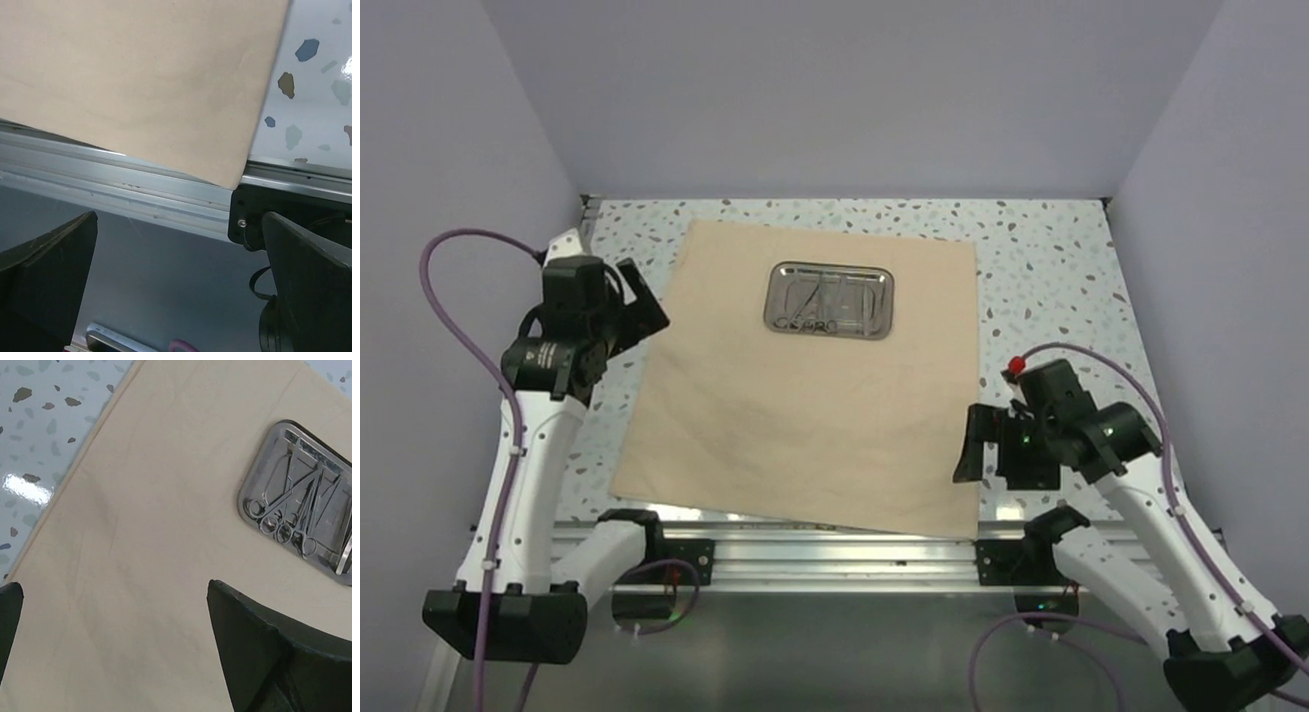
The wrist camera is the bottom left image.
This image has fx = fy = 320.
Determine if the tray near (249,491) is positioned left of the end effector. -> No
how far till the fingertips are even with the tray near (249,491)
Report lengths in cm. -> 25.1 centimetres along the approach axis.
